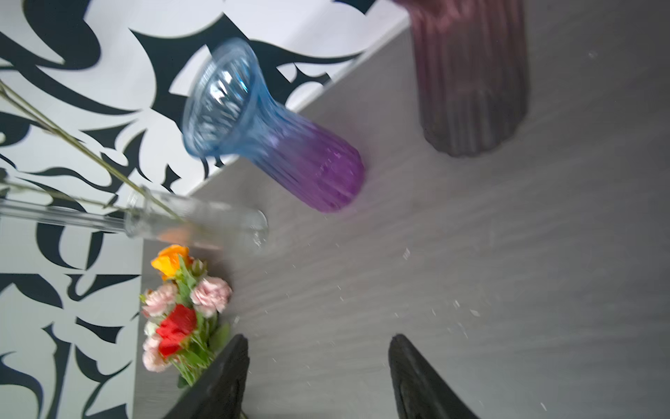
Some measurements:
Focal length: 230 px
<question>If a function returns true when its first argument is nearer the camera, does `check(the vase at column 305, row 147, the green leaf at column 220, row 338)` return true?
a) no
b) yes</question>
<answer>b)</answer>
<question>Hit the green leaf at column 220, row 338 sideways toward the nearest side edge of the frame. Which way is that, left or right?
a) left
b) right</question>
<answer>a)</answer>
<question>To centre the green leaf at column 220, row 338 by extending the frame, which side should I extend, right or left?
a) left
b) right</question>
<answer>a)</answer>
